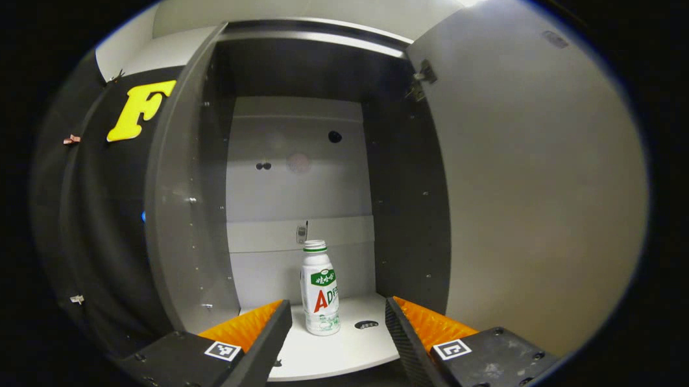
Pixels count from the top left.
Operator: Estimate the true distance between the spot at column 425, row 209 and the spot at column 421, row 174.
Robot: Approx. 6.9 cm
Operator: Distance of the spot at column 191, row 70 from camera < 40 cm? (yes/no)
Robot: Yes
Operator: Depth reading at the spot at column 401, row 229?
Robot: Approx. 40.0 cm
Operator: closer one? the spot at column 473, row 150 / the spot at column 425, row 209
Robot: The spot at column 473, row 150
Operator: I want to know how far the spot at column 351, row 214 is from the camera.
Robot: Approx. 51.1 cm
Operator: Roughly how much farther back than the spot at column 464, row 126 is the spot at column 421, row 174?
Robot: Approx. 10.9 cm
